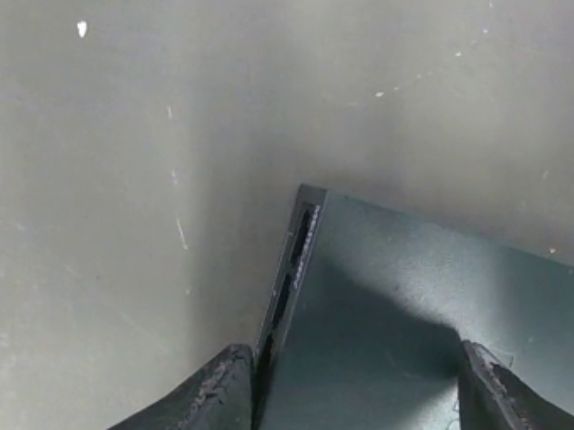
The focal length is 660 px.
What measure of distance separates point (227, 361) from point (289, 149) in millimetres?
53

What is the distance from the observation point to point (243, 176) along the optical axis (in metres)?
0.155

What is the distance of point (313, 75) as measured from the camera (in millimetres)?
157

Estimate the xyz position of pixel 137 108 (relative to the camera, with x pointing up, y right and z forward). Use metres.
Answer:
(0.023, -0.032, 0.149)

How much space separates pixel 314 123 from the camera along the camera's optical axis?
0.517 ft

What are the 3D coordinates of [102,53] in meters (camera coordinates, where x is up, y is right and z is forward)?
(0.034, -0.039, 0.147)

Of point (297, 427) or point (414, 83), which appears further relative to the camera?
point (414, 83)

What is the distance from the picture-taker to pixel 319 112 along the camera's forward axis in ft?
0.517

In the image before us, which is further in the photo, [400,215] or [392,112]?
[392,112]

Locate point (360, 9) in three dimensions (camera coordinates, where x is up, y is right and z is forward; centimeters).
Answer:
(4.8, 1.7, 15.7)

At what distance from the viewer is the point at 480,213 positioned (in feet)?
0.553

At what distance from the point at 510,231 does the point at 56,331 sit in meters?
0.114

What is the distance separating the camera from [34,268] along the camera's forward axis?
0.148 meters

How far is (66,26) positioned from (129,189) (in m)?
0.036

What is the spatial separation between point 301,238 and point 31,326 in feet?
0.205

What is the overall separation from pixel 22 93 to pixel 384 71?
3.14 inches

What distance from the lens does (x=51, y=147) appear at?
147 millimetres

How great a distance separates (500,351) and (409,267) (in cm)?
3.0

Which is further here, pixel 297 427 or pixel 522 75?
pixel 522 75

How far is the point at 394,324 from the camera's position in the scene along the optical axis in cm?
13.9

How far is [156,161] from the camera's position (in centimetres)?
15.1
